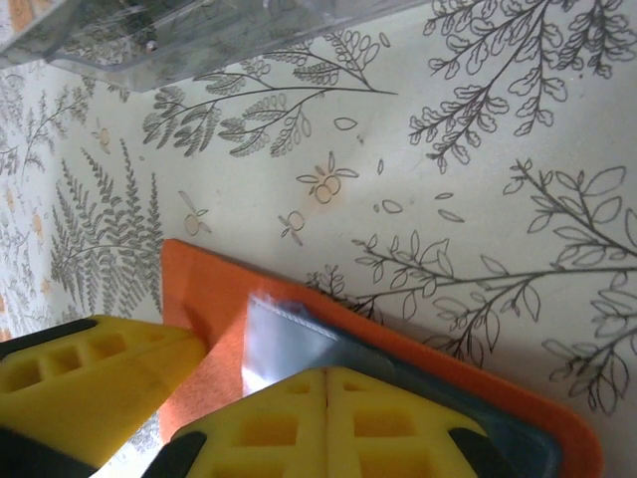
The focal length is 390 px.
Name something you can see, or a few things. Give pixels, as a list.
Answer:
- clear tray (200, 45)

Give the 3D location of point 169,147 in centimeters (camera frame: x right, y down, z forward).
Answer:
(-5.7, -3.4, 14.5)

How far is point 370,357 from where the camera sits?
3.50 inches

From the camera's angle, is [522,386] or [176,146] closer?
[522,386]

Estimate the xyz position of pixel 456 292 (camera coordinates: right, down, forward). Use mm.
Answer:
(29, 12, 84)

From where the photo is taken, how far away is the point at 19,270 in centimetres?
30.4

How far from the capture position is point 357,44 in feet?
0.295

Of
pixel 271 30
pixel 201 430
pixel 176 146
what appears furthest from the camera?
pixel 176 146

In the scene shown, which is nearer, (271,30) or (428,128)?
(428,128)

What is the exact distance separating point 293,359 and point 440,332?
0.134 ft

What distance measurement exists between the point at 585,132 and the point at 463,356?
0.165ft

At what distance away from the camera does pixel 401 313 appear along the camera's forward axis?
0.308 feet

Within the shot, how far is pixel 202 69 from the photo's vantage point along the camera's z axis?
0.126 m

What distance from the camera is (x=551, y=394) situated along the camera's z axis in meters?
0.075

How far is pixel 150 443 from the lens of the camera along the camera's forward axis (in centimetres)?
19.7

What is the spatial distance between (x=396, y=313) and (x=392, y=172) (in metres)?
0.034

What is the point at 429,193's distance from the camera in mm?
85
